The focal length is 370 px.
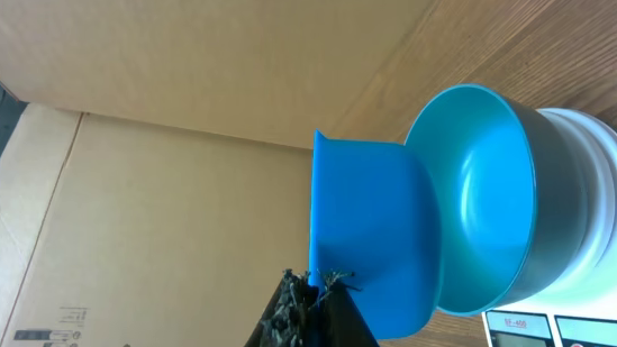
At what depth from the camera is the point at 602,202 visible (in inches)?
8.68

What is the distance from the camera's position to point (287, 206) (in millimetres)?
1027

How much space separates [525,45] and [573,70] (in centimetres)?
6.4

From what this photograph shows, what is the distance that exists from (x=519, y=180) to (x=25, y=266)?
91.6 cm

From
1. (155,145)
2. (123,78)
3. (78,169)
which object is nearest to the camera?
(123,78)

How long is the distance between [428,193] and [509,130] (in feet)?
0.698

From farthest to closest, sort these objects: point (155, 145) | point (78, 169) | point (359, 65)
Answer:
point (155, 145) > point (78, 169) > point (359, 65)

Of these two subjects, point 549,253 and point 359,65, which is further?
point 359,65

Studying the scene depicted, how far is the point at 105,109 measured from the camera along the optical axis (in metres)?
0.846

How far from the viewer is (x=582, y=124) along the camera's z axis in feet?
0.825

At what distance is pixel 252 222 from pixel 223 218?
0.252 ft

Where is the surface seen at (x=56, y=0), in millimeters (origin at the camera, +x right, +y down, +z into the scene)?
(-375, -259, 545)

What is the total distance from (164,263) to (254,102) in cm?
43.3

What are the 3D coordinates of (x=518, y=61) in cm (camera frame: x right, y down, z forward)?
(20.2, -10.8, 33.7)

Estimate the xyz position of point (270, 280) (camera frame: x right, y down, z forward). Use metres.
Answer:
(-0.097, 0.272, 0.945)

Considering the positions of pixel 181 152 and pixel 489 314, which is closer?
pixel 489 314

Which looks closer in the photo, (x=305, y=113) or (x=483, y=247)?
(x=483, y=247)

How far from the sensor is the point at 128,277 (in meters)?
0.832

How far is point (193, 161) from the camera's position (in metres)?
0.966

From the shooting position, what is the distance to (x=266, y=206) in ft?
3.297

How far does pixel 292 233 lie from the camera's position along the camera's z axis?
1.009 meters

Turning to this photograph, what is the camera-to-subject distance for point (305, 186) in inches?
41.98

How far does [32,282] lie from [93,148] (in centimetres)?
31.2
